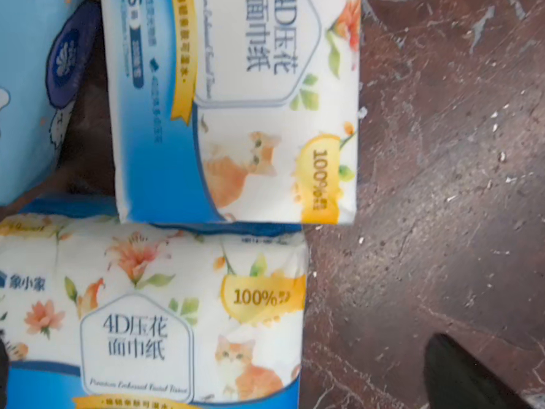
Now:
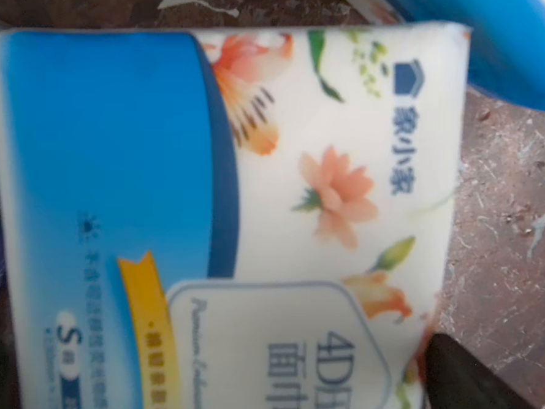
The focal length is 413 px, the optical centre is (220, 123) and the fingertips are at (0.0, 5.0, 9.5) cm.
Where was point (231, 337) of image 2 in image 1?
out of view
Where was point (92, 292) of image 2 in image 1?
out of view
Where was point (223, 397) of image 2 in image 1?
[221, 34]
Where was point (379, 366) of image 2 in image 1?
[313, 15]
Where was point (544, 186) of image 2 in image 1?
out of view
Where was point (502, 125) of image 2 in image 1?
out of view
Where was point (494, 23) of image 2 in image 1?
out of view
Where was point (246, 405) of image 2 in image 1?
[234, 39]
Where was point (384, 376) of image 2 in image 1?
[316, 23]
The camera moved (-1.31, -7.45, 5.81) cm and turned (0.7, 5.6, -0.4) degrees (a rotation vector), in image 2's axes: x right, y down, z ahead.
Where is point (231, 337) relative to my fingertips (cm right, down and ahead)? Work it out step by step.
Same point in image 1: out of view, so can't triangulate
Estimated depth ~ 7.6 cm
Right of the camera ~ 0.2 cm
Down from the camera ~ 3.7 cm
Offset = (right, down, depth) - fingertips = (0.2, 3.7, 7.6) - (0.0, 5.0, 9.5) = (0.2, -1.3, -1.9) cm
If I closed now, would that point be between the fingertips? no
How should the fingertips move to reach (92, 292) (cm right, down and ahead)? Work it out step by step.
Same point in image 1: out of view, so can't triangulate
Estimated depth ~ 7.5 cm
Right of the camera ~ -2.3 cm
Down from the camera ~ 2.9 cm
Offset = (right, down, depth) - fingertips = (-2.3, 2.9, 7.5) - (0.0, 5.0, 9.5) = (-2.3, -2.1, -2.0) cm
If I closed now, would that point be between the fingertips? no
